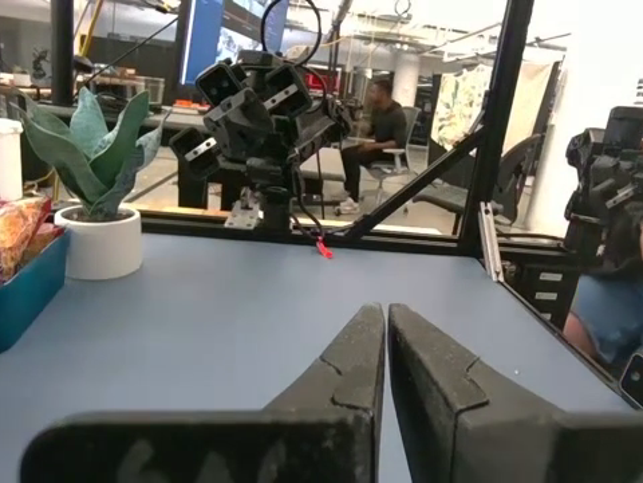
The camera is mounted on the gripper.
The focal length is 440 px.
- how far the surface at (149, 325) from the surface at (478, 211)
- About 59.2 cm.
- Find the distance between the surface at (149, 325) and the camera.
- About 46.0 cm.
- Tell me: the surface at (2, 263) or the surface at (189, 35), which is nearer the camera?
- The surface at (2, 263).
